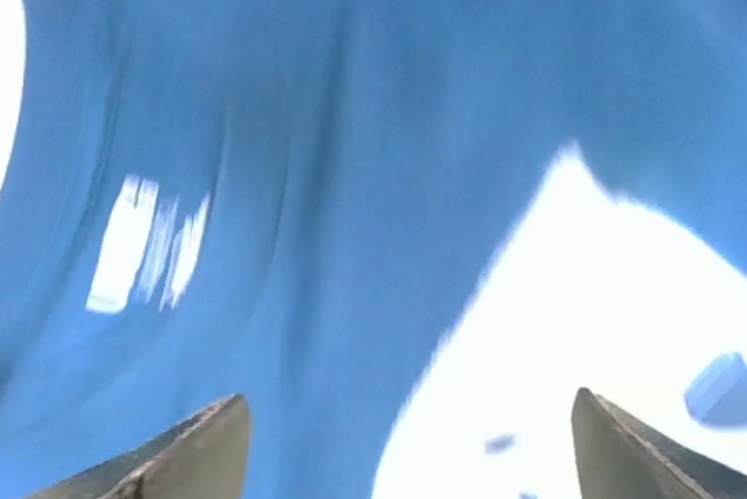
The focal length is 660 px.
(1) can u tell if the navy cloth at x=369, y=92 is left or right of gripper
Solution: Left
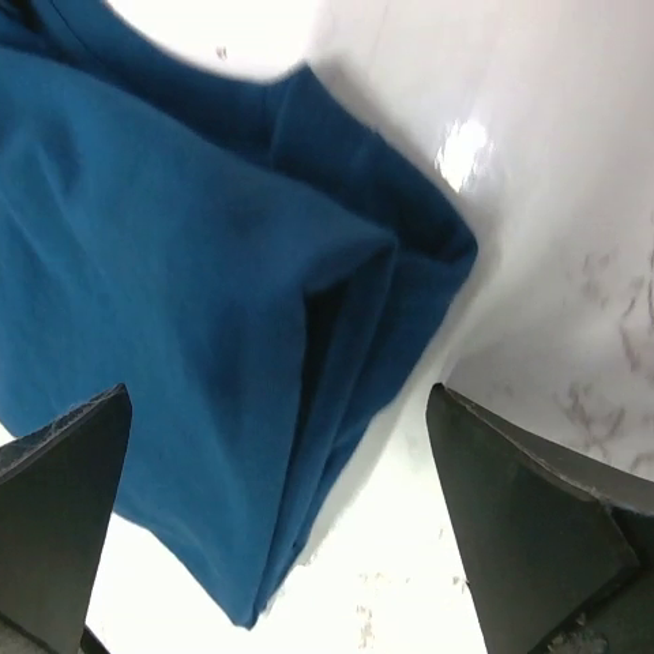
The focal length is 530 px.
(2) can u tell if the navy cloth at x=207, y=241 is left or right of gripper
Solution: Left
